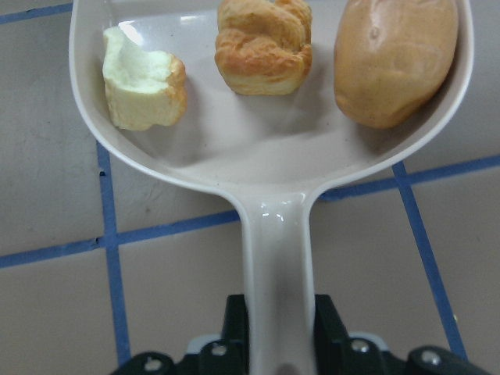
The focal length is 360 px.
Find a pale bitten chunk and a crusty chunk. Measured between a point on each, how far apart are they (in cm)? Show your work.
Pale bitten chunk: at (144, 77), depth ≈ 21.2 cm
Crusty chunk: at (263, 43), depth ≈ 21.8 cm
Offset across the image ≈ 7.3 cm
Depth offset = 21.8 - 21.2 = 0.6 cm
Straight-line distance = sqrt(offset across the image^2 + depth offset^2) = sqrt(7.3^2 + 0.6^2) = 7.3 cm
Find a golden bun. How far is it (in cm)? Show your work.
Position in the image: (394, 59)
Edges: (334, 64), (451, 64)
Size in the image = 451 - 334 = 117 px
Real size ≈ 6.0 cm
Depth = focal length * real size / size in the image = 360 * 6.0 / 117 = 18.5 cm
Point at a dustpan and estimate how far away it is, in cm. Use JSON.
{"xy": [258, 148], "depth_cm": 22.6}
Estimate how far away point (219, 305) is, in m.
0.306
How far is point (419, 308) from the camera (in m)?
0.303
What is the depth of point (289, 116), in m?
0.230
